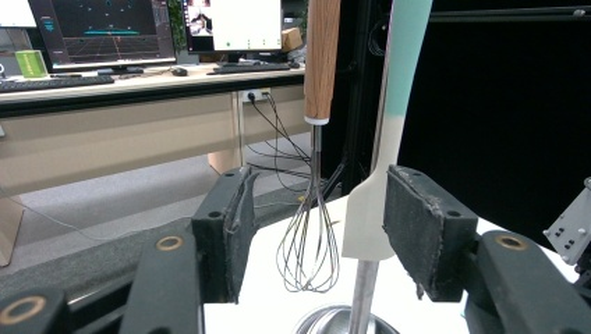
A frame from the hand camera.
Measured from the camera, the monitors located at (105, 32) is 1.6 m away.
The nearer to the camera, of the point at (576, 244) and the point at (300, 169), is the point at (576, 244).
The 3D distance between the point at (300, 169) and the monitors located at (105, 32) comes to 1.5 m.
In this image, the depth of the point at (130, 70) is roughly 1.7 m.
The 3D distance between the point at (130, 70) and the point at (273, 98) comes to 0.8 m.
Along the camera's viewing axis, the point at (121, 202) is 1.9 m out.
